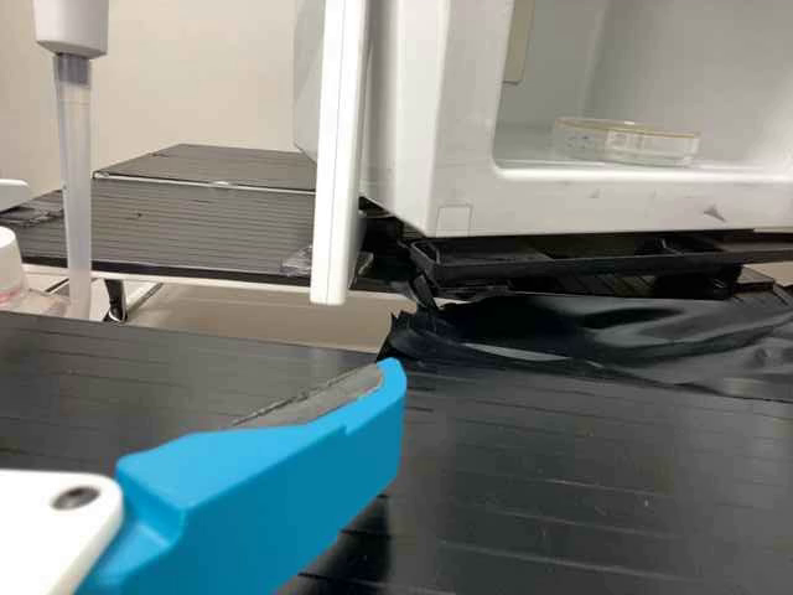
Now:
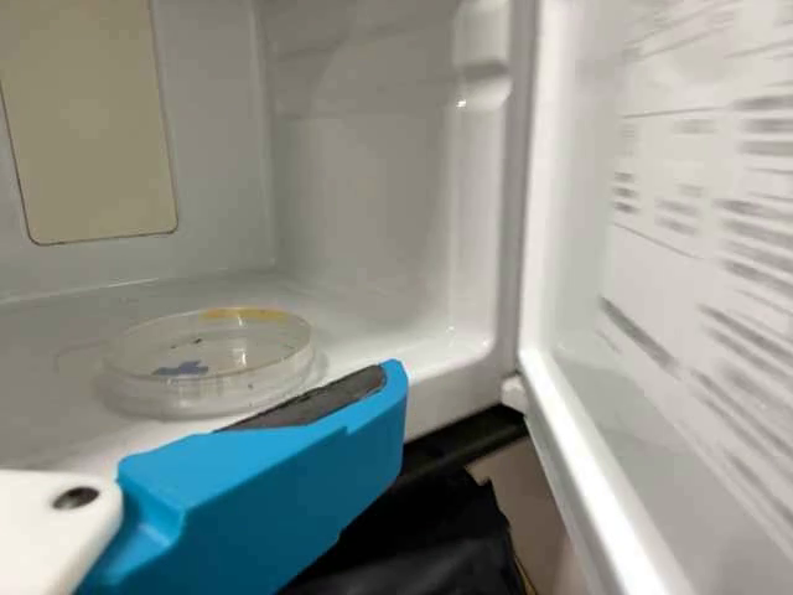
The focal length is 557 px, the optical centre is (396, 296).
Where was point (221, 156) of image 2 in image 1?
[568, 23]
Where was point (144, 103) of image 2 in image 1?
out of view
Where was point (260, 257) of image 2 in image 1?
[571, 113]
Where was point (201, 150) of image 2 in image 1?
[556, 16]
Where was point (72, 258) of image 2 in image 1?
hidden
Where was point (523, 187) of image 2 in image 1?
out of view
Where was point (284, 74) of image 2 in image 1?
out of view
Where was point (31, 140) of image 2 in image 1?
out of view
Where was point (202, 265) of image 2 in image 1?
[530, 111]
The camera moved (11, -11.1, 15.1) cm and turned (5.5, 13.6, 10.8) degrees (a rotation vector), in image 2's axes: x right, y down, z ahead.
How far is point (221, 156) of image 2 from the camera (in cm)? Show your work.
Same point in image 1: (568, 23)
Lens distortion: small
With the camera's turn undone = (568, 23) rotated by (-5.5, -13.6, -10.8) degrees = (383, 81)
Parallax in x = 383 − 221 = 162 px
Pixels from centre = 383 − 396 = -13 px
Depth = (focal length × move right − pixels from centre × move ahead) ÷ parallax = (557 × 11 − (-13) × 15.1) ÷ 162 = (6127 − (-196.3)) ÷ 162 = 6323.3 ÷ 162 = 39.0 cm
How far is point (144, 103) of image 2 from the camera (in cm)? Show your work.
Same point in image 1: out of view, so can't triangulate
Depth ≈ 36.0 cm
